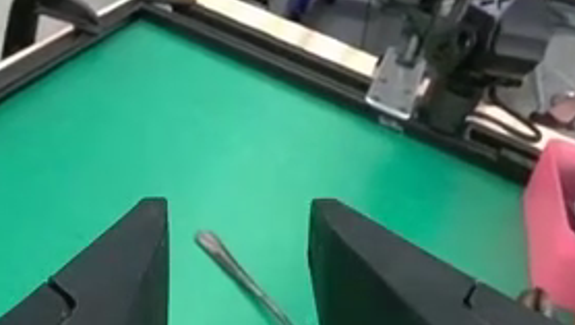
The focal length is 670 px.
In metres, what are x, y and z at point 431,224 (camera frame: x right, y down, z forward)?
(0.123, 0.053, 0.625)

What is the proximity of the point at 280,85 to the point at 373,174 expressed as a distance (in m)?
0.155

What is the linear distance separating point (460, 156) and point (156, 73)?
0.333 meters

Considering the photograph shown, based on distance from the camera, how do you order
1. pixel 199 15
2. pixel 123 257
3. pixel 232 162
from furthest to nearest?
pixel 199 15 > pixel 232 162 > pixel 123 257

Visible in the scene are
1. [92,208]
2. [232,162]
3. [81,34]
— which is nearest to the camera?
[92,208]

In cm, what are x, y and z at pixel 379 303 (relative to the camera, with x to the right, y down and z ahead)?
(1.0, 1.6, 8.2)

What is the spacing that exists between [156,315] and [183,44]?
2.232ft

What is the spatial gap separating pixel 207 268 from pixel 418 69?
1.555ft

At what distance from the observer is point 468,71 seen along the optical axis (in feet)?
2.366

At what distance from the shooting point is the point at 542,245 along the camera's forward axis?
23.88 inches

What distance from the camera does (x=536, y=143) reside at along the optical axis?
792mm

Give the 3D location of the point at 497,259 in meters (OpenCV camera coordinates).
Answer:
(0.175, 0.082, 0.615)

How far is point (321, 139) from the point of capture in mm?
678

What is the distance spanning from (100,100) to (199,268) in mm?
208

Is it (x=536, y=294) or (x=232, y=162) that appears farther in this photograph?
(x=232, y=162)

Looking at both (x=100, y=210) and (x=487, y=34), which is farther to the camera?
(x=487, y=34)

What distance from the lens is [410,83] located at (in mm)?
814

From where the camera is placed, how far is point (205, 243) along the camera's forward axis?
1.612 feet

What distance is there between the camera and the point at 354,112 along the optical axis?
749 mm

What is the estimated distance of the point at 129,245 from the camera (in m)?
0.085

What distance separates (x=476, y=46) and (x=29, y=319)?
681 millimetres

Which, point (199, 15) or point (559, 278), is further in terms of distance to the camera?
point (199, 15)

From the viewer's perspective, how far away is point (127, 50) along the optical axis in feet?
2.255
